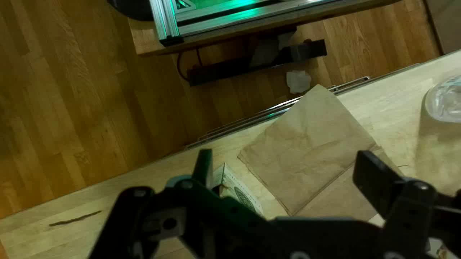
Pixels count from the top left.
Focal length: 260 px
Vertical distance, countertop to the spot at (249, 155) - 0.0 inches
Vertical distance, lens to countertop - 15.4 inches
